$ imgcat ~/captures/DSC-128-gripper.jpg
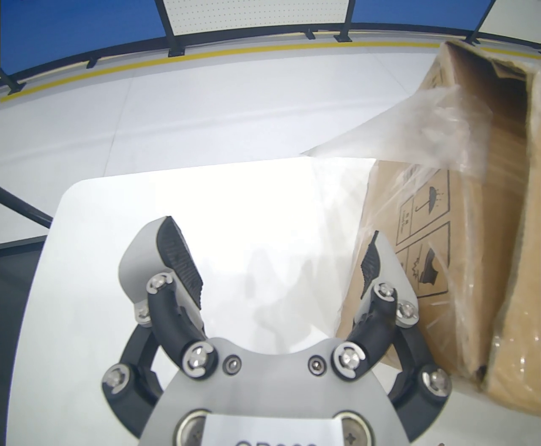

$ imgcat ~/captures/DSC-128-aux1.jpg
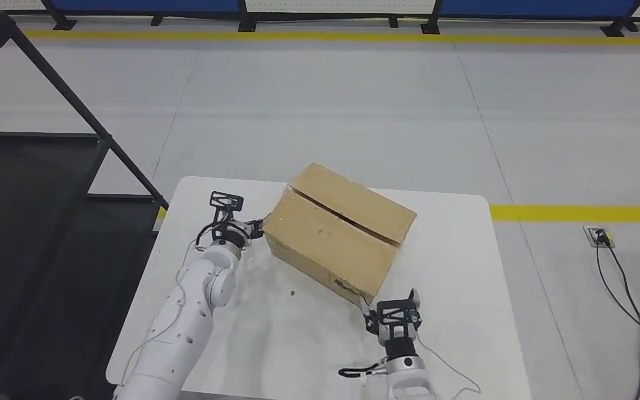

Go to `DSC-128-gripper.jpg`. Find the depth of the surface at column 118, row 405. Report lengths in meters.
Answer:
About 0.061 meters.
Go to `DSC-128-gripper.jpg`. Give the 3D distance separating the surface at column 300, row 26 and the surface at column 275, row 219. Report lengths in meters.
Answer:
About 2.211 meters.
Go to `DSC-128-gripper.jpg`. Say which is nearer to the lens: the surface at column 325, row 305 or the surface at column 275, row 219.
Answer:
The surface at column 325, row 305.
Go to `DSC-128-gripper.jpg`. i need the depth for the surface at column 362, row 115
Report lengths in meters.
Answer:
About 1.290 meters.
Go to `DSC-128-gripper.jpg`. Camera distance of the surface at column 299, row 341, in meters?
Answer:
About 0.201 meters.
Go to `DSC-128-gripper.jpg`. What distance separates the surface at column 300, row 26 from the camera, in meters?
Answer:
About 1.656 meters.
